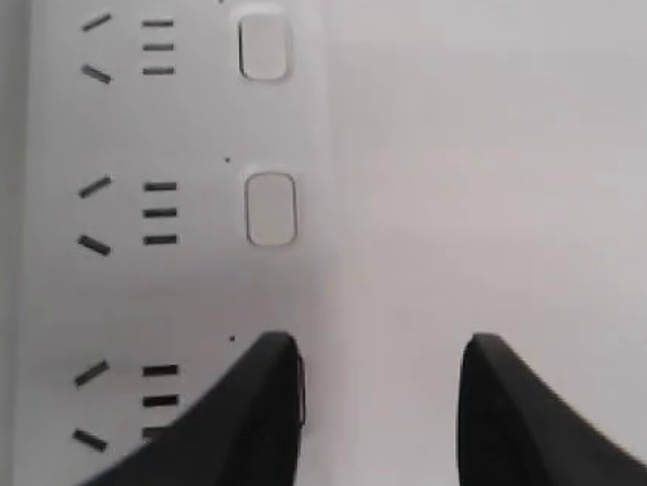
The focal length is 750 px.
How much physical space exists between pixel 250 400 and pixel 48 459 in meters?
0.09

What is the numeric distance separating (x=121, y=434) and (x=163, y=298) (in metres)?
0.03

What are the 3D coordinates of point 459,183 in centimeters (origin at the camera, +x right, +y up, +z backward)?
(3.9, 1.7, -21.5)

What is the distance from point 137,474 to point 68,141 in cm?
12.4

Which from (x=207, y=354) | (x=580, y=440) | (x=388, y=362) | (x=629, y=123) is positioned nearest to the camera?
(x=580, y=440)

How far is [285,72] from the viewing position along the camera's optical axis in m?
0.19

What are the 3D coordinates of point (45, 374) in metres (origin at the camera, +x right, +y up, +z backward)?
(-0.060, -0.029, -0.172)

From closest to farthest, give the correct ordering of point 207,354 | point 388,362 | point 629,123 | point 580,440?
point 580,440 → point 207,354 → point 388,362 → point 629,123

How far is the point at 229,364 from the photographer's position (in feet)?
0.57

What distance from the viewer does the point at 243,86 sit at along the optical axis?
0.19 m

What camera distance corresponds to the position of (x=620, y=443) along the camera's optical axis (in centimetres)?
19.9

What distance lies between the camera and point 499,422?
0.09 m

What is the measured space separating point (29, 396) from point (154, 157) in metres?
0.06

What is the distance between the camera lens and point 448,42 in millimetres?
225

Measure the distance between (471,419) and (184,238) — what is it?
94 mm

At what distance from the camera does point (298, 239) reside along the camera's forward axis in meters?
0.18

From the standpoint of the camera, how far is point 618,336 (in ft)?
0.68

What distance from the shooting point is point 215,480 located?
0.245ft

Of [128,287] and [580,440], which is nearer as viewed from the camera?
[580,440]

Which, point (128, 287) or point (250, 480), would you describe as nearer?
point (250, 480)

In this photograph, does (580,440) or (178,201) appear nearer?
(580,440)

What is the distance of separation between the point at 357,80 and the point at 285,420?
0.14m

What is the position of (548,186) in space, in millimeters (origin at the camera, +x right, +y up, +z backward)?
(65, 16, -216)
